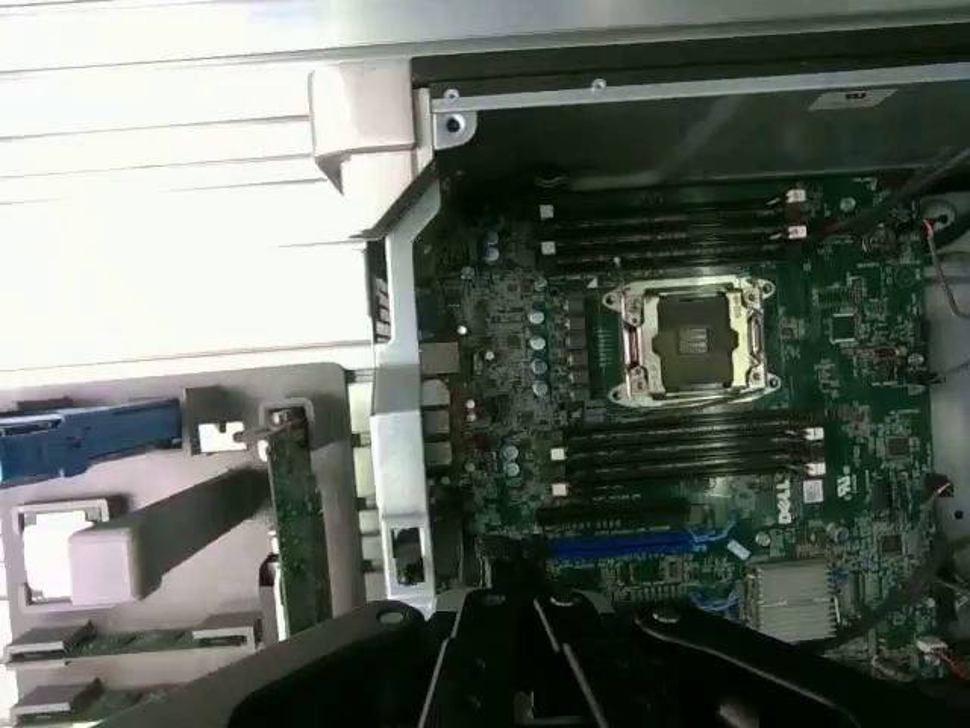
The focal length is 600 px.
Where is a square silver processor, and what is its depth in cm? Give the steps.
Location: (691, 329)
Endpoints: (623, 345), (764, 336)
Size in the image = sqrt((764 - 623)**2 + (345 - 336)**2) = 141 px
True size ~ 8.4 cm
Distance from the camera = focal length * true size / size in the image = 600 * 8.4 / 141 = 35.7 cm
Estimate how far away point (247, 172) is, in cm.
36.7
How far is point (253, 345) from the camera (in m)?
0.369
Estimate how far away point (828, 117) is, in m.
0.265
